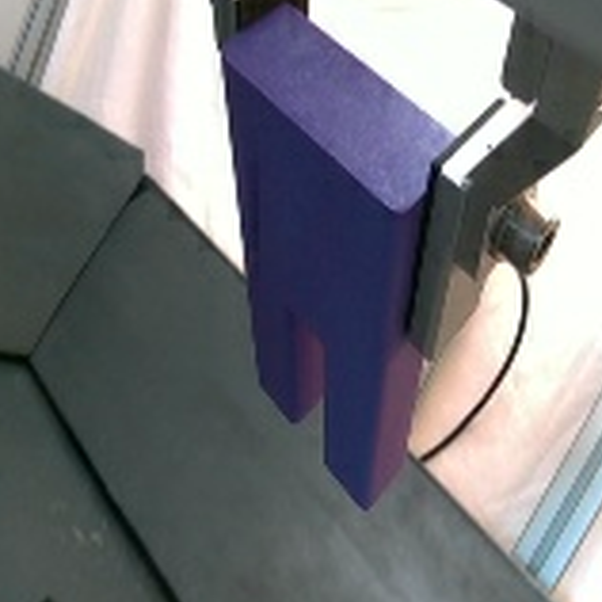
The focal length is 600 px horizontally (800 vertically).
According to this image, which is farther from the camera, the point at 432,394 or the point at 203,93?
the point at 203,93

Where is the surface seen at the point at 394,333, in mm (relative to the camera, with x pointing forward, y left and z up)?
(129, -20, -5)

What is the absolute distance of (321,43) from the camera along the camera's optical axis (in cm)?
13.1

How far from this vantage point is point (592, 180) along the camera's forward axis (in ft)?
1.790

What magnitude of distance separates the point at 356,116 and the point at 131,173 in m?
0.616

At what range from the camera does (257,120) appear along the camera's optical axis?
130 millimetres

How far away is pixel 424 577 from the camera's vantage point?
436 millimetres

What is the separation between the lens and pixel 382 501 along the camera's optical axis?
470mm

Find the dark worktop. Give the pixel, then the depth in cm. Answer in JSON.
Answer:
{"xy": [253, 581], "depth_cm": 43.4}

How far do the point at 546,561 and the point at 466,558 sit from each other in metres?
0.086

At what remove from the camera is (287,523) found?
460 millimetres

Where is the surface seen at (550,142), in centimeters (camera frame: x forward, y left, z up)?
(9.6, -4.0, 1.9)

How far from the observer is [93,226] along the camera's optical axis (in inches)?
25.07

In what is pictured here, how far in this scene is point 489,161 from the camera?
0.332 feet

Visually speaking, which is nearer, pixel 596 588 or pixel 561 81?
pixel 561 81

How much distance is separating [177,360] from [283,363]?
0.390 metres

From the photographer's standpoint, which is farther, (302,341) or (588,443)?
(588,443)

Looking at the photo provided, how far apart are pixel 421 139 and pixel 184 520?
394mm
